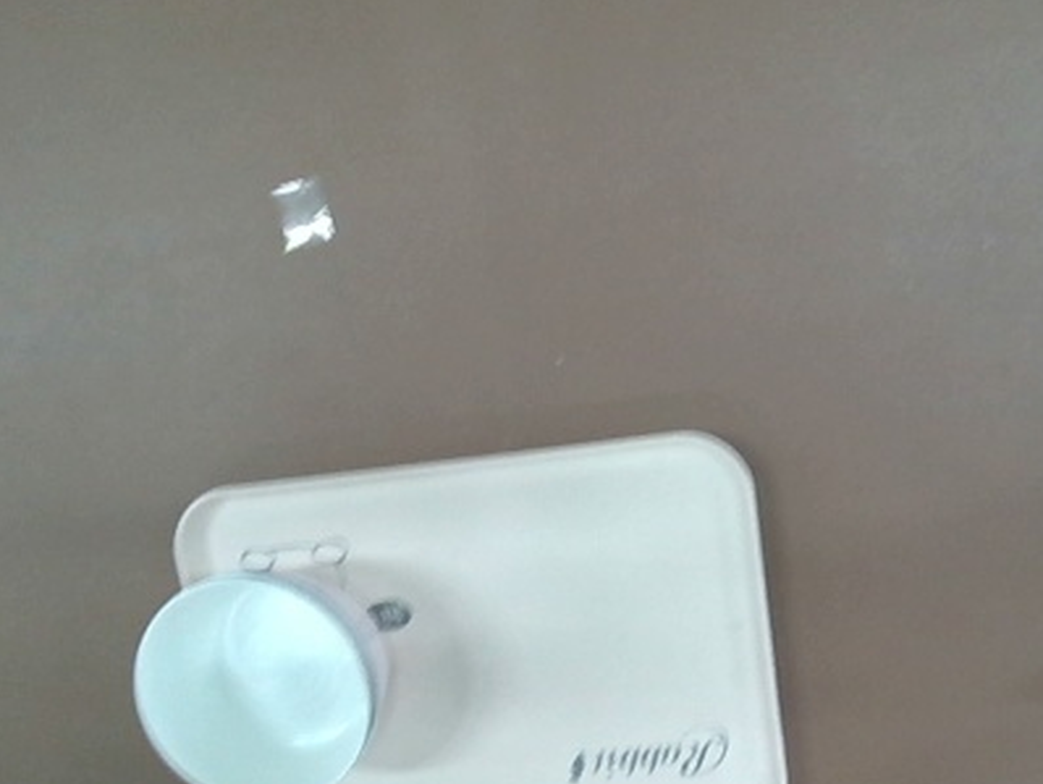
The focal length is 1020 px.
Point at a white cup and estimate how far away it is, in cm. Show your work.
Pixel: (255, 685)
Opposite edges: (134, 689), (383, 689)
Size in pixels = 383 - 134 = 249 px
Real size ≈ 12.3 cm
Distance = focal length * real size / size in pixels = 1020 * 12.3 / 249 = 50.4 cm
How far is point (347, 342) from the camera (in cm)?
51.1
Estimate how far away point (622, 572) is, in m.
0.522
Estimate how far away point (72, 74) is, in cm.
49.4
